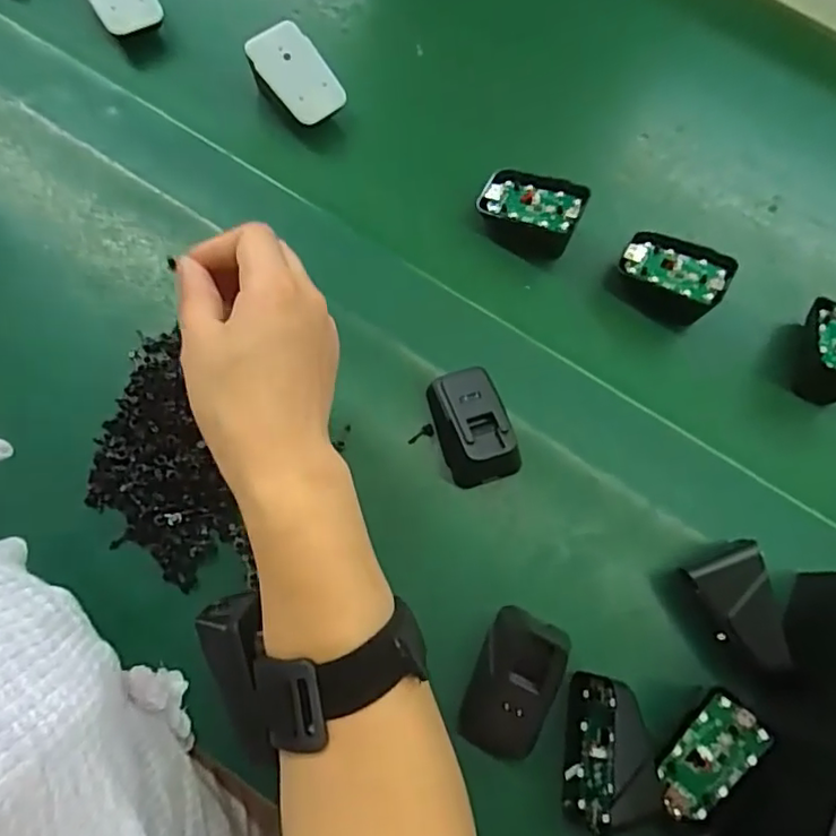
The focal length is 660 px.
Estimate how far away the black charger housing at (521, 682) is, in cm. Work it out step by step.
Edges: (539, 619), (483, 751)
Actual span ~ 7.6 cm
Apparent span = sqrt((539 - 483)**2 + (751 - 619)**2) = 143 px
Depth = focal length * actual span / apparent span = 660 * 7.6 / 143 = 35.1 cm
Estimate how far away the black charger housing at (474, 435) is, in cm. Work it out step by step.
Edges: (451, 371), (492, 480)
Actual span ~ 6.9 cm
Apparent span = sqrt((492 - 451)**2 + (480 - 371)**2) = 116 px
Depth = focal length * actual span / apparent span = 660 * 6.9 / 116 = 39.3 cm
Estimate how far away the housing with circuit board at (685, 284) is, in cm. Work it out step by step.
Edges: (621, 255), (722, 299)
Actual span ~ 7.4 cm
Apparent span = sqrt((722 - 621)**2 + (299 - 255)**2) = 110 px
Depth = focal length * actual span / apparent span = 660 * 7.4 / 110 = 44.4 cm
